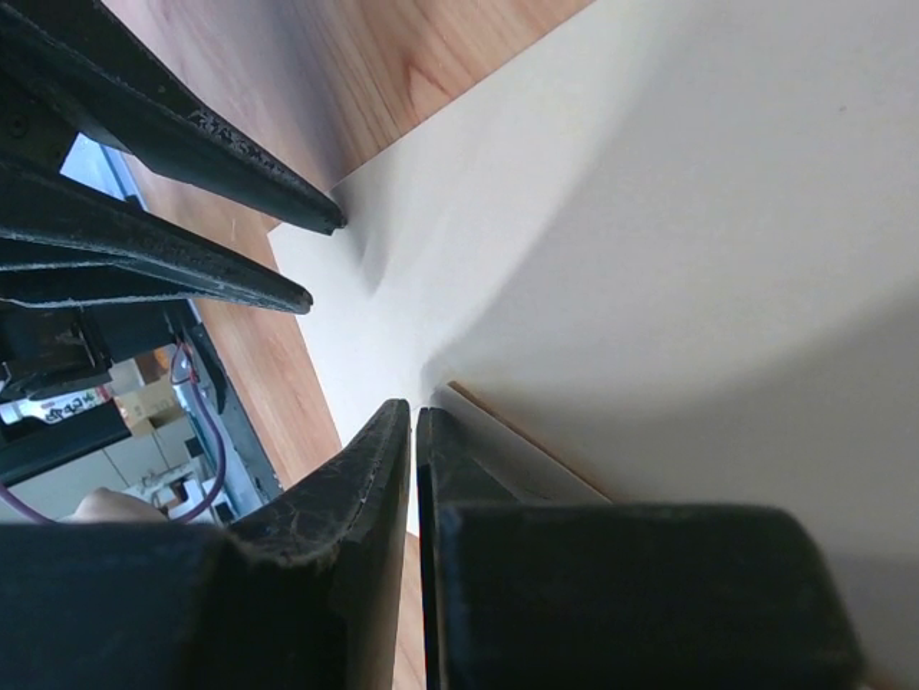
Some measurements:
| the letter at column 727, row 259 L-R distance from jaws | Right 3.9 centimeters |
